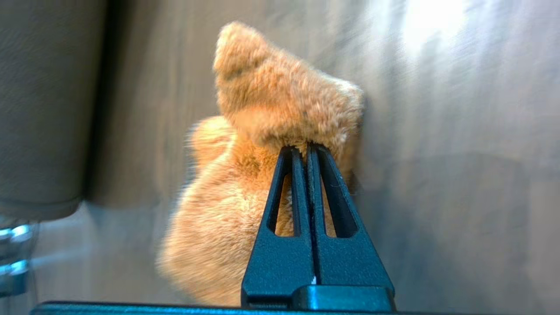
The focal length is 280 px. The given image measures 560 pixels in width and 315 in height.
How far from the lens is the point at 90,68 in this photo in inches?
11.76

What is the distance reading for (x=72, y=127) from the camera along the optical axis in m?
0.32
